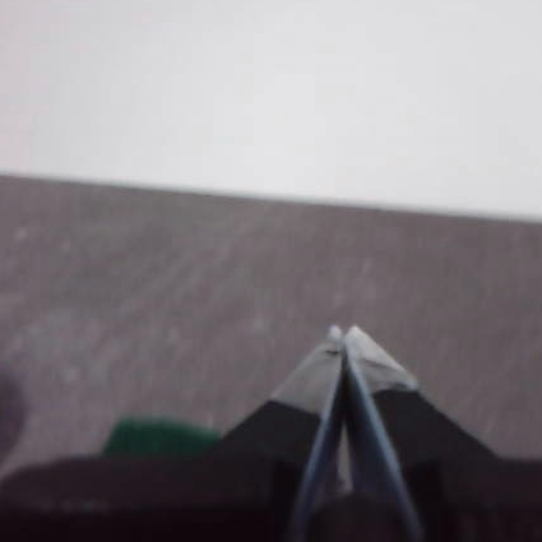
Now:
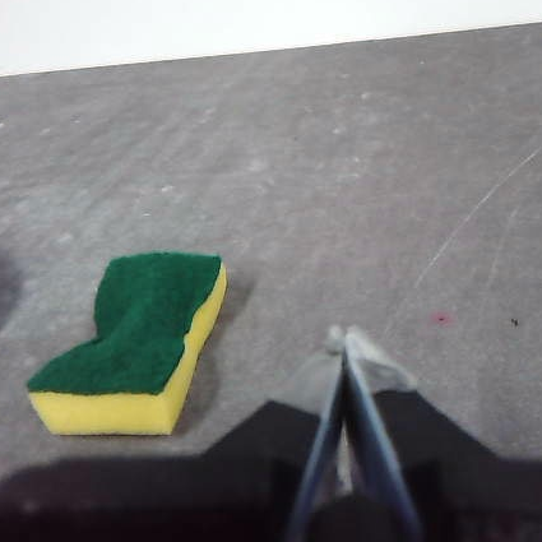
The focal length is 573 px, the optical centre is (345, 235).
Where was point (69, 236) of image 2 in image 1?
[76, 371]
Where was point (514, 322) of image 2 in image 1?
out of view
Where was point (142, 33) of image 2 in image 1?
[171, 166]
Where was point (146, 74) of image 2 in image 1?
[167, 203]
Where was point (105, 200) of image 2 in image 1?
[115, 336]
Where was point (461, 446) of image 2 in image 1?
on the gripper
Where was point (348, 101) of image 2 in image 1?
[351, 269]
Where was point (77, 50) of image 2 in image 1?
[108, 169]
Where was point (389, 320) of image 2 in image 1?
hidden
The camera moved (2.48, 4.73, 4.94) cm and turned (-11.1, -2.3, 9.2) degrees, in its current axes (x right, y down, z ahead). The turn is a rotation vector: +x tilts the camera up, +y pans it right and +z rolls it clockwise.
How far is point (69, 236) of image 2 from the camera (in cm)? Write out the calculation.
In image 1: (76, 371)
Lens distortion: small
Without the rotation = (76, 371) rotated by (11.1, 2.3, -9.2) degrees = (127, 294)
Disparity in x = 127 - 69 = 58 px
Pixels from centre = 127 - 345 = -218 px
Depth = (focal length * move right - pixels from centre * move ahead) / disparity = (573 * 2.48 - (-218) * 4.94) / 58 = (1421.04 - (-1076.92)) / 58 = 2497.96 / 58 = 43.1 cm
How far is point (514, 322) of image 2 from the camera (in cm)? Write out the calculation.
In image 1: out of view, so can't triangulate
Estimated depth ~ 29.8 cm
